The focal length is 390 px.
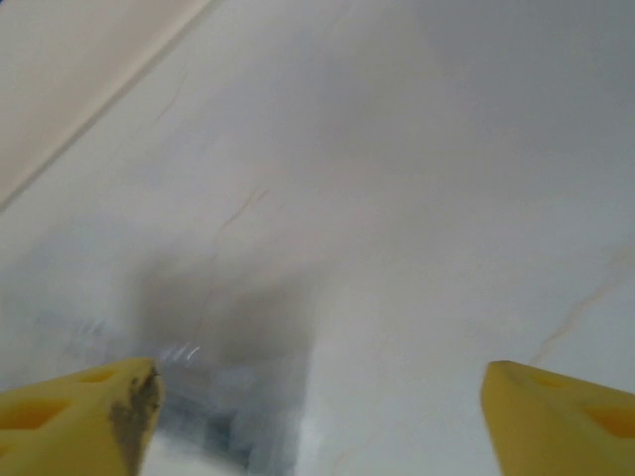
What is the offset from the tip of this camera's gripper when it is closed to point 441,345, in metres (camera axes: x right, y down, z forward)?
(0.078, 0.034, 0.152)

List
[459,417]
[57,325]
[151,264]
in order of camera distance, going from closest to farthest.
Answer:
[459,417], [151,264], [57,325]

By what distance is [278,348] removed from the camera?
30.7 cm

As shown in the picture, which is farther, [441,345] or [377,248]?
[377,248]

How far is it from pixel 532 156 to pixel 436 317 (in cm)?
11.6

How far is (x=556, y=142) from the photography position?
229 mm

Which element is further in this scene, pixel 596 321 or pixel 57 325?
pixel 57 325

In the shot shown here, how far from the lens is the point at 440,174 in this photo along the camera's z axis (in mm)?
262

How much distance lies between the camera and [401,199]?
0.274 m

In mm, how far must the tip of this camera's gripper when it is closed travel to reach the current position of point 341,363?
193

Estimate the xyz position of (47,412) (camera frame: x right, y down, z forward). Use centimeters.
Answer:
(-5.0, 3.2, 7.1)

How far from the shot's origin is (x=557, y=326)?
216 millimetres

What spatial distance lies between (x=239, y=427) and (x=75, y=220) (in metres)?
0.345

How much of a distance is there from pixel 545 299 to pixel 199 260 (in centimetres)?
28.0

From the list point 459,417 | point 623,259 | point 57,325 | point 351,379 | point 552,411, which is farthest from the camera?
point 57,325

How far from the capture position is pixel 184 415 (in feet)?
1.137

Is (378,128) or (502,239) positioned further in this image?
(378,128)

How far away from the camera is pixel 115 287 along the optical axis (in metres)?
0.424

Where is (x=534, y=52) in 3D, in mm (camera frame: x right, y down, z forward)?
(137, -117, 242)

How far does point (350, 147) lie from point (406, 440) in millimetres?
209

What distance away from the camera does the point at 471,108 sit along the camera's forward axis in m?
0.257

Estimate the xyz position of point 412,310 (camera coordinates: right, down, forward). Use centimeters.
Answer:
(6.4, 4.8, 25.8)

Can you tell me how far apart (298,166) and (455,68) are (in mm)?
137

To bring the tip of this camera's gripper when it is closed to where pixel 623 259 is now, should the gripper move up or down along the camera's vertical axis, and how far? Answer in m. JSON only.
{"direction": "up", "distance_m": 0.022}

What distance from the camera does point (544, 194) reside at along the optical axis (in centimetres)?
22.8

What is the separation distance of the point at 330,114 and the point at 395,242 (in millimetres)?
120

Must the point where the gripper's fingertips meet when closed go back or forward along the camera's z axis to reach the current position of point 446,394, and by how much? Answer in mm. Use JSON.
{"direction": "forward", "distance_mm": 146}
